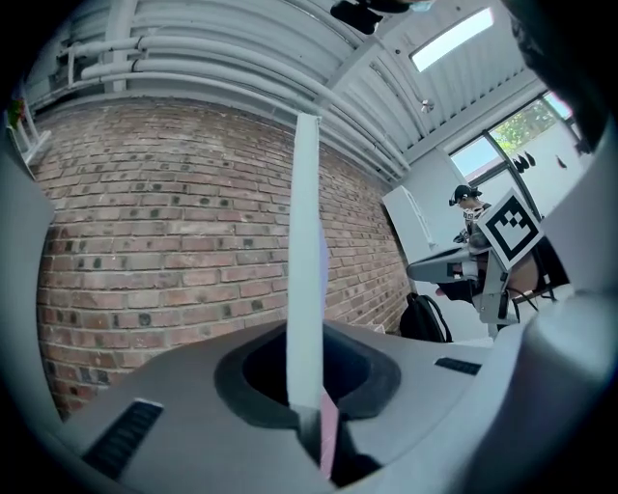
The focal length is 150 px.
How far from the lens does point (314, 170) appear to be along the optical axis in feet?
0.312

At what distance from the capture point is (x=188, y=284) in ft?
1.236

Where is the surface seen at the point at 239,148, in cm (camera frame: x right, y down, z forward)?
(-37.6, -56.6, 68.3)

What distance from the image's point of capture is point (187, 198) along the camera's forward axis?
17.80 inches

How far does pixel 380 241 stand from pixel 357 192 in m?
0.516

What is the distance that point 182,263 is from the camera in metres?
0.385

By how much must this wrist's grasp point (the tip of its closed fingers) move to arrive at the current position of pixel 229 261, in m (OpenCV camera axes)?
(-0.281, -0.006, 0.367)

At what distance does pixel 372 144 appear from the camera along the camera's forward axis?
1429 millimetres

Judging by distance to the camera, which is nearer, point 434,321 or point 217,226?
point 217,226

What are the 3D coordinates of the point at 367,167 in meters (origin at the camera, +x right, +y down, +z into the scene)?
(0.873, -1.176, 1.862)

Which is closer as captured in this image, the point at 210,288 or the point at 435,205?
the point at 210,288

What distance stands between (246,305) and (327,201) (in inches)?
31.21

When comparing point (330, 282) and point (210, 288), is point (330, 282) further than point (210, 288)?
Yes

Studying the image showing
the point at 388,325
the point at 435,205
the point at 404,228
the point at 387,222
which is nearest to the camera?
the point at 388,325

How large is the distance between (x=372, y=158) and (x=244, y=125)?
1.606 m

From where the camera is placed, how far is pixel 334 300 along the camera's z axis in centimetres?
68.5

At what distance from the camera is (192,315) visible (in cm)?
35.3

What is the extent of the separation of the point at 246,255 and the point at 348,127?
5.013ft

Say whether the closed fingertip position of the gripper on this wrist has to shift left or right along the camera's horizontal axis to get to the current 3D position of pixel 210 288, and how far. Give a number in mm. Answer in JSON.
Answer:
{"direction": "left", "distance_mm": 317}

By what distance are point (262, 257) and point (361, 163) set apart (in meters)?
1.944

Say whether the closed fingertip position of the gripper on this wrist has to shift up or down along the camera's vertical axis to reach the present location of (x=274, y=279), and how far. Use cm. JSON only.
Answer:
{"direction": "down", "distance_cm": 6.7}

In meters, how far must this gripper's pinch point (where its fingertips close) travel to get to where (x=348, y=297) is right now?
0.701

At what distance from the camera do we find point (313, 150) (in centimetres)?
9.8

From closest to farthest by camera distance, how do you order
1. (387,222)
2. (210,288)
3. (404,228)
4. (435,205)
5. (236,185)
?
(210,288), (236,185), (404,228), (387,222), (435,205)

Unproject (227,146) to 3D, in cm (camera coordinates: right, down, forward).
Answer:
(-43.2, -55.8, 64.0)

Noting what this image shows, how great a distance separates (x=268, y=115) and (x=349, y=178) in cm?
94.2

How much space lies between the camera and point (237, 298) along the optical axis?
452 mm
